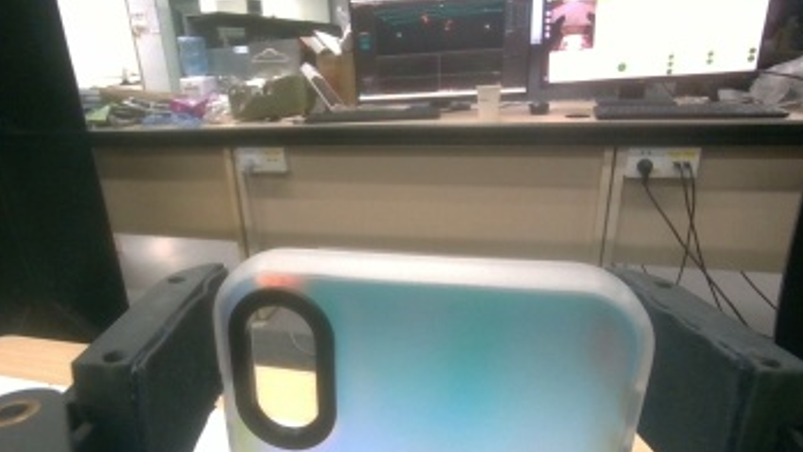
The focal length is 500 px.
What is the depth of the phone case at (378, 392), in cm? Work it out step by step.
Physical size ~ 6.3 cm
Endpoints: (224, 392), (642, 392)
Size in pixels = 642 - 224 = 418 px
Depth = focal length * physical size / size in pixels = 500 * 6.3 / 418 = 7.5 cm
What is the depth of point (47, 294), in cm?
146.1
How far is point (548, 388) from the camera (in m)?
0.07
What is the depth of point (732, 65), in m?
1.57
